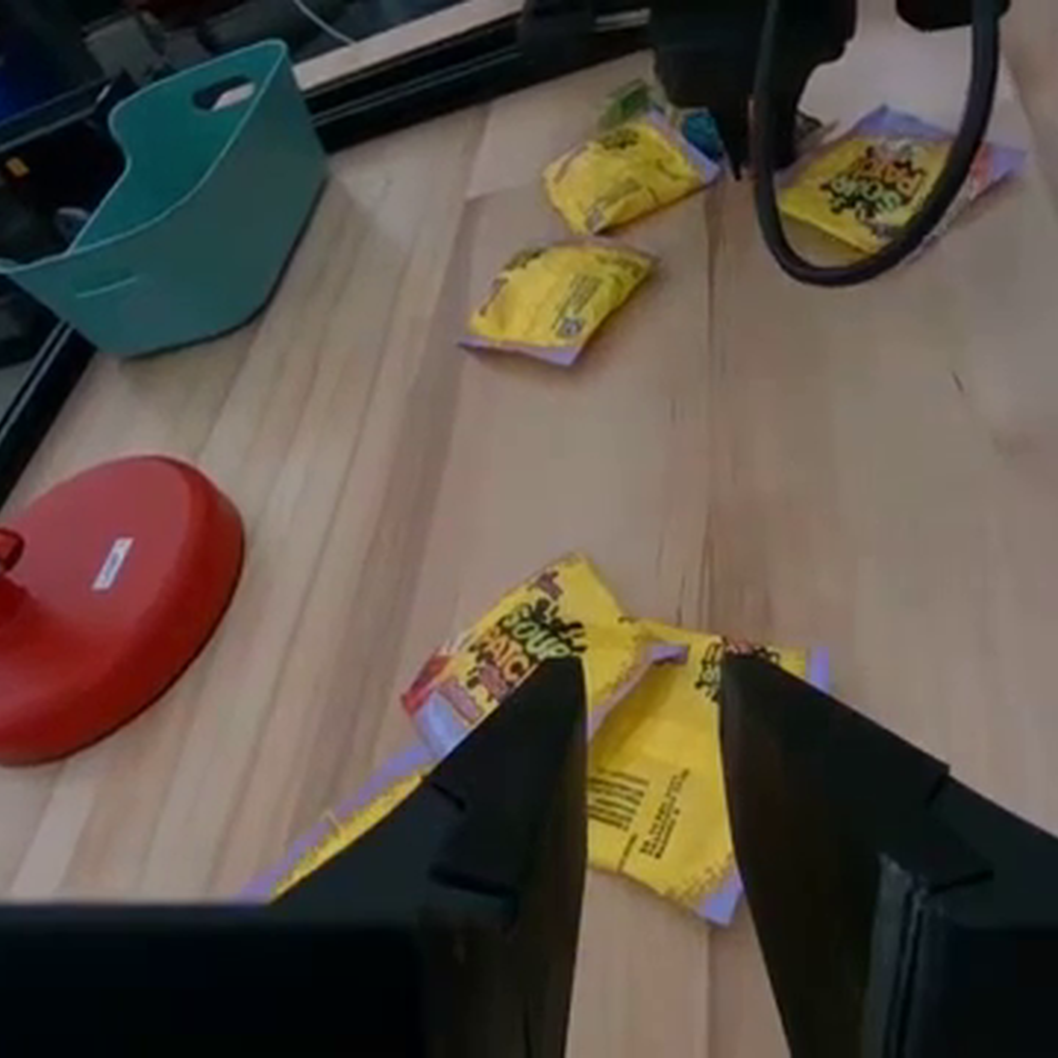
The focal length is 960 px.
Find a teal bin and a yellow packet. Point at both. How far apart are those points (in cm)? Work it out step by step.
Teal bin: pixel (166, 274), depth ≈ 50.0 cm
Yellow packet: pixel (636, 166), depth ≈ 47.5 cm
Gap across the image ≈ 25.0 cm
Depth gap = 50.0 − 47.5 = 2.5 cm
Straight-line distance = √(gap across the image² + depth gap²) = √(25.0² + 2.5²) = 25.1 cm
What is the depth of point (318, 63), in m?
0.730
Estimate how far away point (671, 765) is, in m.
0.264
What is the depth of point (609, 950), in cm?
24.9
